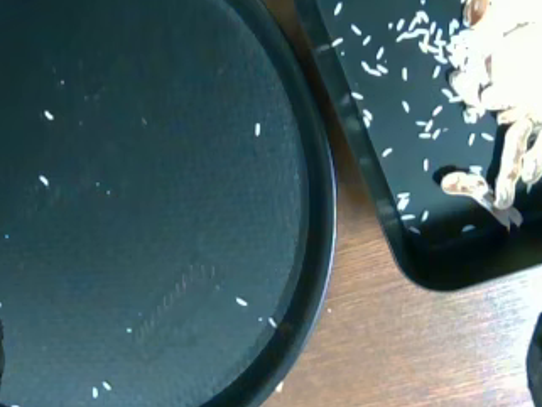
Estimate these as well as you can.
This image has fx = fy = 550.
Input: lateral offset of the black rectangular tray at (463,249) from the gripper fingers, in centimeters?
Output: 11.0 to the right
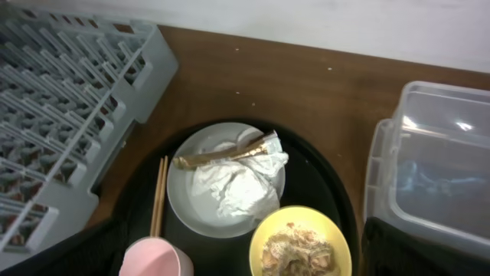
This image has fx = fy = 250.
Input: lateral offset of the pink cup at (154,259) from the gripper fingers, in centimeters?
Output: 11.3 to the left
